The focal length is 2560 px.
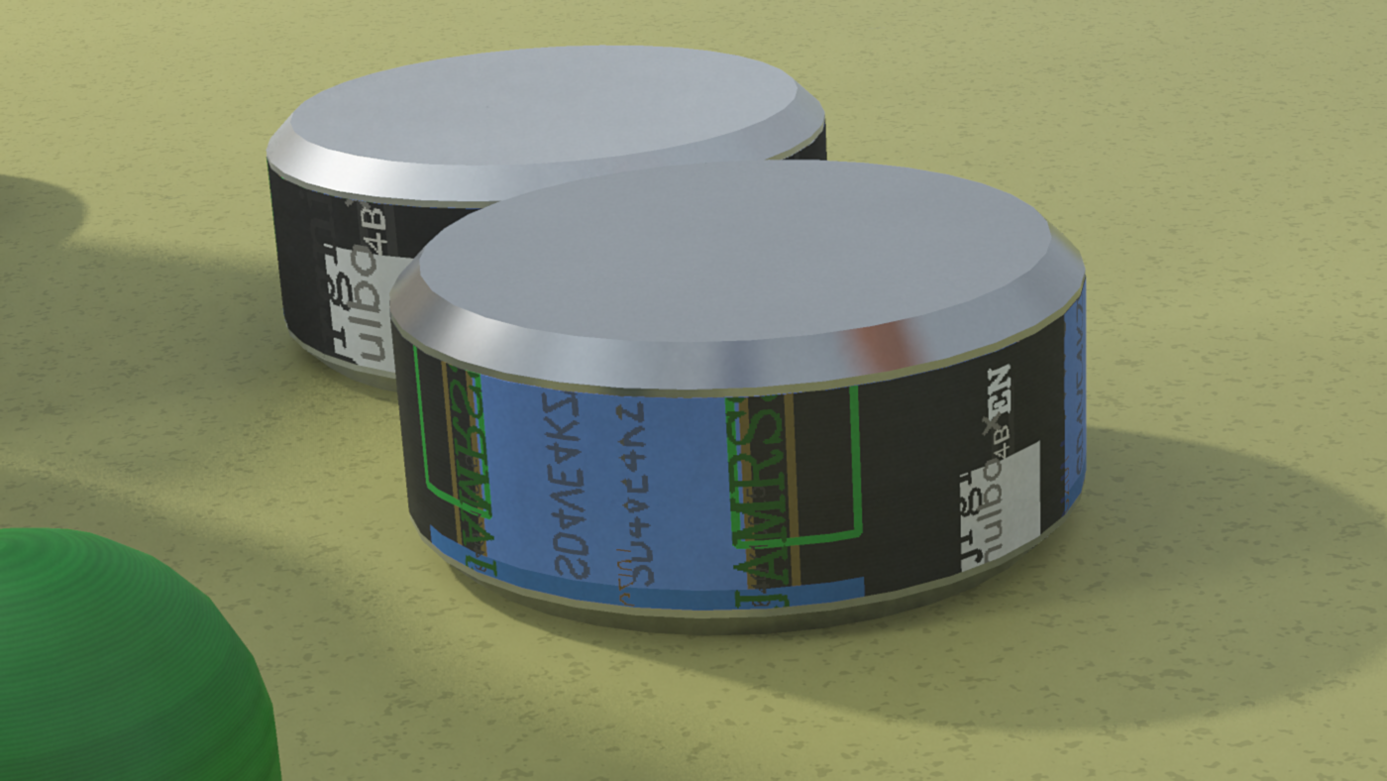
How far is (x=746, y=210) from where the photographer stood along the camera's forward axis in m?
0.326

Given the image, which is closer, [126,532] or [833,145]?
[126,532]

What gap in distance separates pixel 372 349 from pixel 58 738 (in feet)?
0.559

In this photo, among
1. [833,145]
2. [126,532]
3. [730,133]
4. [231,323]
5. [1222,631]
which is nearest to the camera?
[1222,631]

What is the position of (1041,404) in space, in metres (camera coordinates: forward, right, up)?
(0.294, 0.040, -0.002)

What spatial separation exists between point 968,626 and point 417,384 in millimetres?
70

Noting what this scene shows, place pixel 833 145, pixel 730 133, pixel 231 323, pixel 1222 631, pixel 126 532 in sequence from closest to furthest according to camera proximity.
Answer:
pixel 1222 631 < pixel 126 532 < pixel 730 133 < pixel 231 323 < pixel 833 145

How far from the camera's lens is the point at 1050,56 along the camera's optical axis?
55.8 centimetres

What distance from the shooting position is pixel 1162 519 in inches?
12.37

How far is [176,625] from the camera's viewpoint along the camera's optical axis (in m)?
0.212

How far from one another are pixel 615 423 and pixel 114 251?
0.652 ft

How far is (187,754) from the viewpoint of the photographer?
206 mm

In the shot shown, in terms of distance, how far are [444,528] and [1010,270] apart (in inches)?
2.86

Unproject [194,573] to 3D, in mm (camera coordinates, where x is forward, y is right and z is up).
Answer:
(314, -61, -22)

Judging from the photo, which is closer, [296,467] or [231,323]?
[296,467]

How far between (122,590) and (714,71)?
0.209 m

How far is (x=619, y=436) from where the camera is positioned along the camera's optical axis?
0.279m

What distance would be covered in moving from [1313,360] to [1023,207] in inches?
2.67

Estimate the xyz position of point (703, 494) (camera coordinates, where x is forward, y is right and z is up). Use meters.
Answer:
(0.279, 0.001, -0.011)

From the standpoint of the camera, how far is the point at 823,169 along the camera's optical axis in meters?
0.343

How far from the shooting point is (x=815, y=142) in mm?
379

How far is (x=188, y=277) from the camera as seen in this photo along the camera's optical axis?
434 millimetres

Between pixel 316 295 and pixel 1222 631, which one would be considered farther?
pixel 316 295
